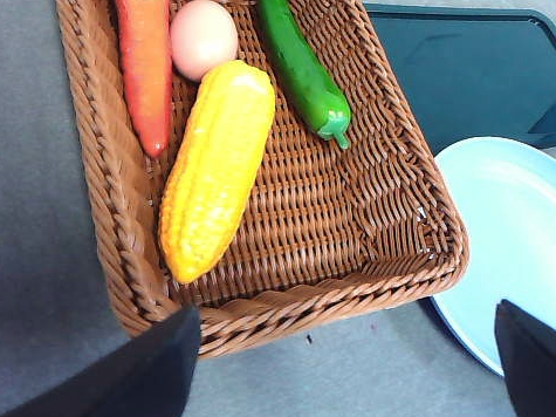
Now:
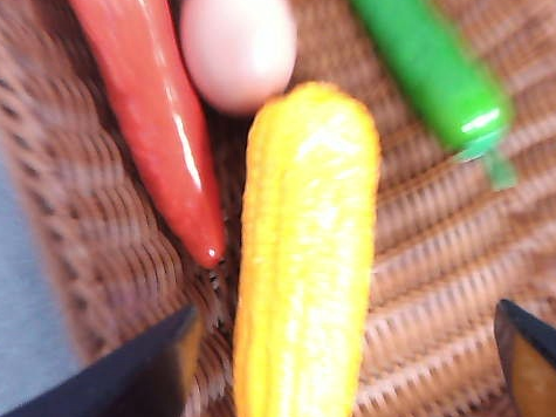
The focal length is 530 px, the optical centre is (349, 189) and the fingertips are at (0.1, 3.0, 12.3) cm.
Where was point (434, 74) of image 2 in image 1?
[313, 87]
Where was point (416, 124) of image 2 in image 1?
[299, 124]
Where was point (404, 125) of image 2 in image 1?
[293, 123]
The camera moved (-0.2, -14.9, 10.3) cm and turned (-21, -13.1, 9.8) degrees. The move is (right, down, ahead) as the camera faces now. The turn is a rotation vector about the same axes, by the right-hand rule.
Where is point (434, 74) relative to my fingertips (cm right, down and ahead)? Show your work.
In image 1: (313, 87)
Lens distortion: small
Without the rotation = (313, 87) rotated by (21, 13.1, -9.8) degrees = (401, -144)
Parallax in y = -144 − 74 = -218 px
Pixels from centre = -144 − 189 = -333 px
Depth = (focal length × move down − pixels from centre × move ahead) ÷ parallax = (530 × (-14.9) − (-333) × 10.3) ÷ (-218) = (-7897 − (-3429.9)) ÷ (-218) = -4467.1 ÷ (-218) = 20.5 cm
Right of the camera = (x − centre x) × depth ÷ focal length = (434 − 349) × 20.5 ÷ 530 = 3.3 cm
Down from the camera = (y − centre y) × depth ÷ focal length = (74 − 189) × 20.5 ÷ 530 = -4.4 cm
From the fingertips = (right, down, depth) − fingertips = (3.3, -4.4, 20.5) − (0.1, 3.0, 12.3) = (3.2, -7.4, 8.2) cm
Is that point where the fingertips would close? no
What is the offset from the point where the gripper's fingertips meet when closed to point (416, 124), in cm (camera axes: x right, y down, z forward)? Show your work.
In image 1: (299, 124)
Lens distortion: small
Without the rotation = (299, 124) rotated by (21, 13.1, -9.8) degrees = (393, -93)
Parallax in y = -93 − 124 = -217 px
Pixels from centre = -93 − 189 = -282 px
Depth = (focal length × move down − pixels from centre × move ahead) ÷ parallax = (530 × (-14.9) − (-282) × 10.3) ÷ (-217) = (-7897 − (-2904.6)) ÷ (-217) = -4992.4 ÷ (-217) = 23.0 cm
Right of the camera = (x − centre x) × depth ÷ focal length = (416 − 349) × 23.0 ÷ 530 = 2.9 cm
Down from the camera = (y − centre y) × depth ÷ focal length = (124 − 189) × 23.0 ÷ 530 = -2.8 cm
From the fingertips = (right, down, depth) − fingertips = (2.9, -2.8, 23.0) − (0.1, 3.0, 12.3) = (2.8, -5.8, 10.7) cm
Is that point where the fingertips would close? no
